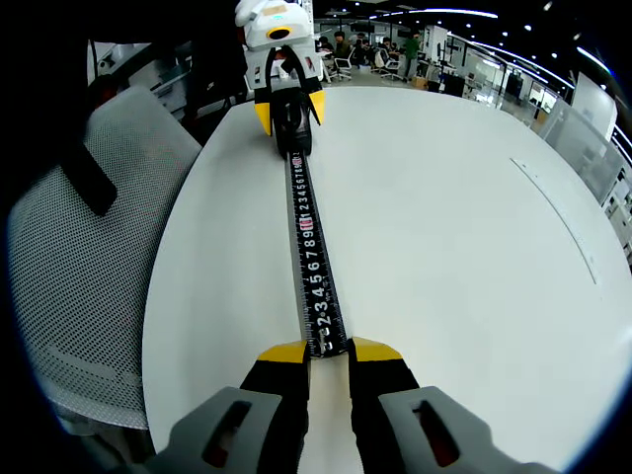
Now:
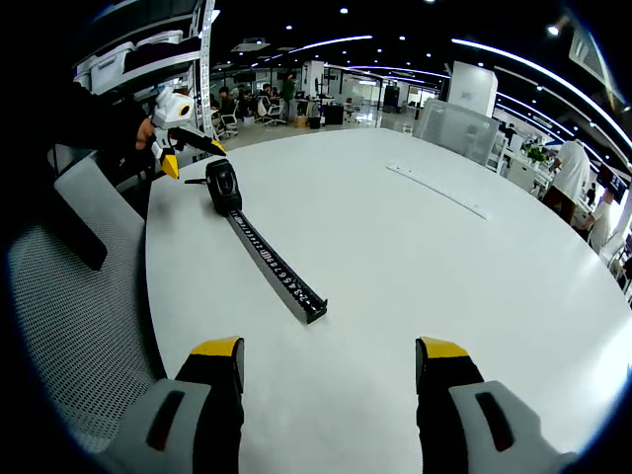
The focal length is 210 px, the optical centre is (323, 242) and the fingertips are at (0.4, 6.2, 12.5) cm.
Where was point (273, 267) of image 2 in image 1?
[306, 247]
